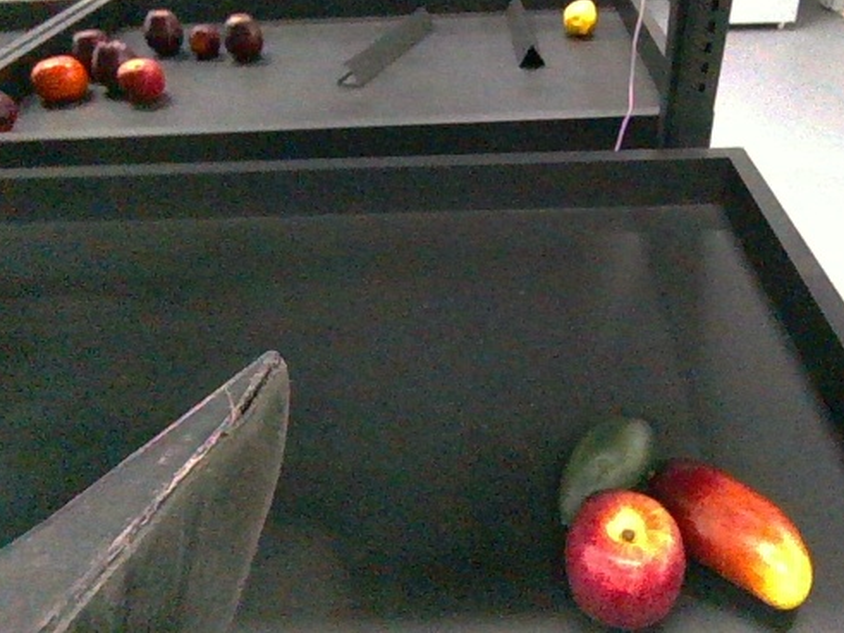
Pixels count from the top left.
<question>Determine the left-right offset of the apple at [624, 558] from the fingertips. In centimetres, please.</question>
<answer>6.2 cm right</answer>
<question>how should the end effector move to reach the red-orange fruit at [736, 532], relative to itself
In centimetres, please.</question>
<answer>14.3 cm right, then 34.0 cm down, then 22.1 cm forward</answer>
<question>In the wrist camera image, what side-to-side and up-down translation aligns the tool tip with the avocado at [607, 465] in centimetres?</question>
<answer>6.2 cm right, then 33.8 cm down</answer>
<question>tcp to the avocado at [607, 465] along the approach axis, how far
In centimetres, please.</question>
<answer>27.7 cm</answer>
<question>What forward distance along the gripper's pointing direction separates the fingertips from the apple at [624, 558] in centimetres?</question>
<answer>19.3 cm</answer>
